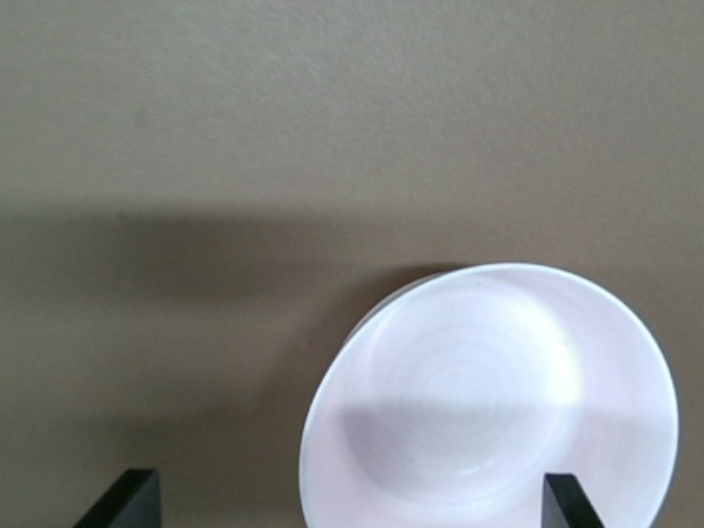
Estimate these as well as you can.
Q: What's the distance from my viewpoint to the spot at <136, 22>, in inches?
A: ~7.9 inches
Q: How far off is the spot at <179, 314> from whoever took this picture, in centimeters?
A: ~22.1 centimeters
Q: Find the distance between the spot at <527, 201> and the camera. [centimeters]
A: ~22.6 centimeters
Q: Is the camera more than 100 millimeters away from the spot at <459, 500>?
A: yep
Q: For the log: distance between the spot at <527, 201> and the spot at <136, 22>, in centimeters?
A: ~14.1 centimeters
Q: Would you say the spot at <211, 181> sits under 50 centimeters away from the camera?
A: yep
